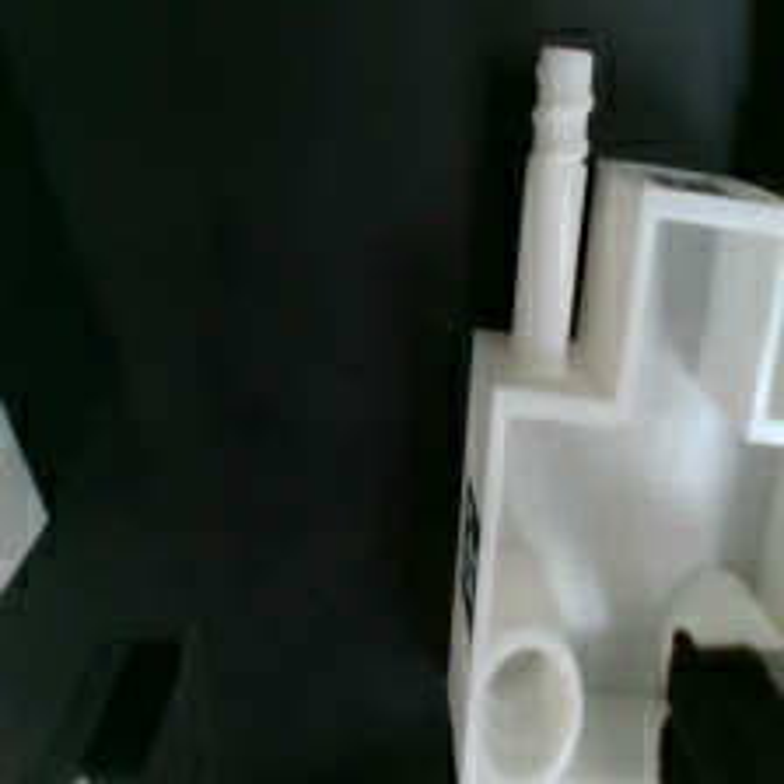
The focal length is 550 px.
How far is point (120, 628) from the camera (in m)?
0.179
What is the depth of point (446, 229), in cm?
15.8
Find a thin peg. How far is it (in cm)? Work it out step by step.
Pixel: (561, 194)
Endpoints: (522, 207), (581, 213)
Apparent size = √((581 - 522)² + (213 - 207)²) = 59 px
True size ≈ 1.5 cm
Distance from the camera = focal length × true size / apparent size = 550 × 1.5 / 59 = 14.0 cm
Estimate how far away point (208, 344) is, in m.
0.162
